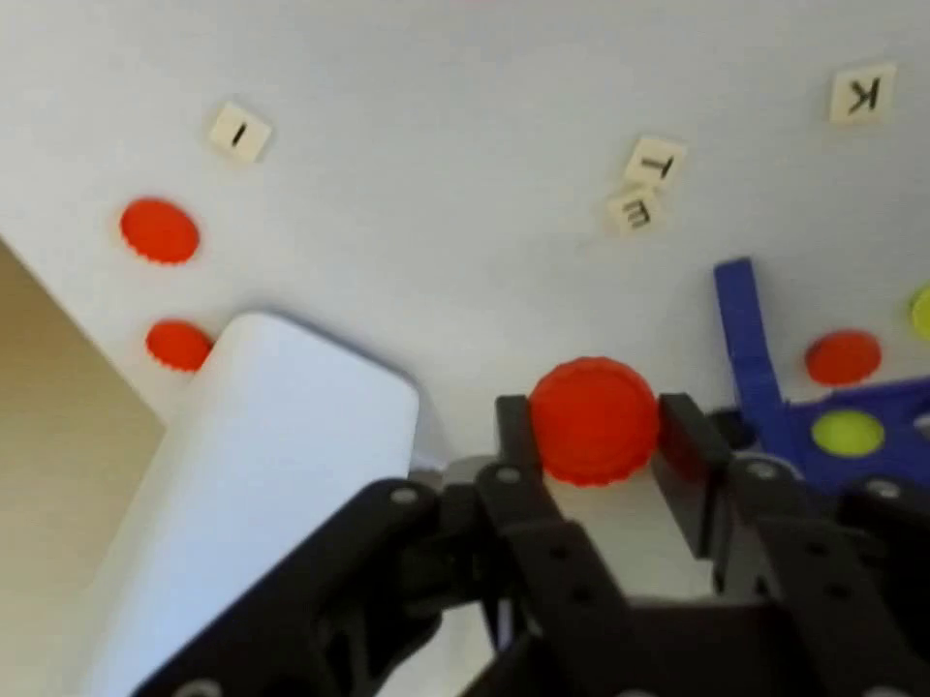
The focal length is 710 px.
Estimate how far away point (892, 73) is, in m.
0.240
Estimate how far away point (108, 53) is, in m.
0.258
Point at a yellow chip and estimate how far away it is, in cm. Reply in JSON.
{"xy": [848, 433], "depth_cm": 28.1}
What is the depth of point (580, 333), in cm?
33.9
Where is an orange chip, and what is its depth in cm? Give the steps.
Location: (594, 424)
Edges: (581, 358), (612, 482)
Size in the image = sqrt((612 - 581)**2 + (482 - 358)**2) = 128 px
Actual size ~ 2.9 cm
Depth = focal length * actual size / size in the image = 710 * 2.9 / 128 = 16.1 cm
